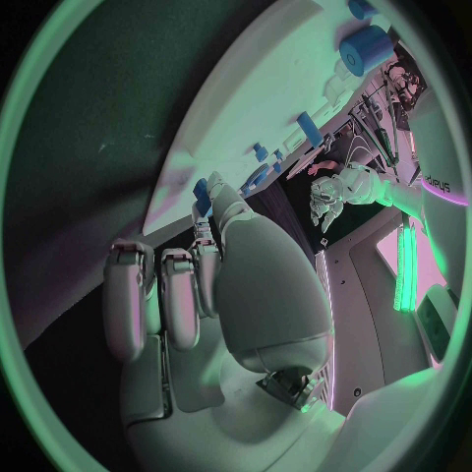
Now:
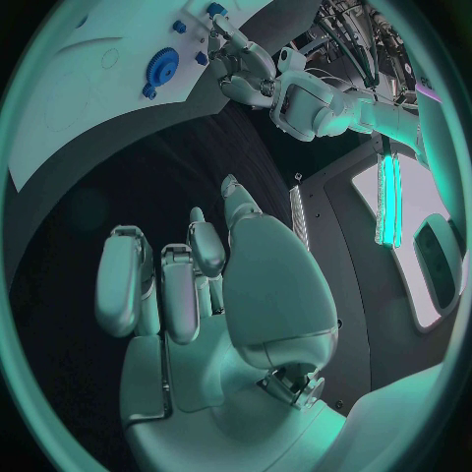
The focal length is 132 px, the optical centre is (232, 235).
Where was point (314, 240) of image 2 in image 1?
[338, 307]
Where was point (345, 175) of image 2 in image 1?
[370, 240]
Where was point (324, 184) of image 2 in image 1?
[350, 250]
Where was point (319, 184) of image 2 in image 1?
[344, 250]
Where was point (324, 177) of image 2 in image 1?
[350, 243]
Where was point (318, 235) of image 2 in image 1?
[342, 302]
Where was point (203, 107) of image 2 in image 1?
[258, 188]
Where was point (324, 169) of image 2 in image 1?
[350, 234]
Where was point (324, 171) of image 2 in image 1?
[349, 237]
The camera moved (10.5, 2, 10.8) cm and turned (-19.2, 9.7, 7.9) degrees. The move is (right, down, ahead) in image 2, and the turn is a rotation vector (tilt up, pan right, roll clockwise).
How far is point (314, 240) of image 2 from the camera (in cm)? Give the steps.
Same point in image 1: (338, 307)
Lens distortion: too large to triangulate
Depth by eye ≈ 189.8 cm
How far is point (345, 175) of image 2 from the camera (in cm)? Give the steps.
Same point in image 1: (370, 240)
Lens distortion: too large to triangulate
Depth by eye ≈ 192.4 cm
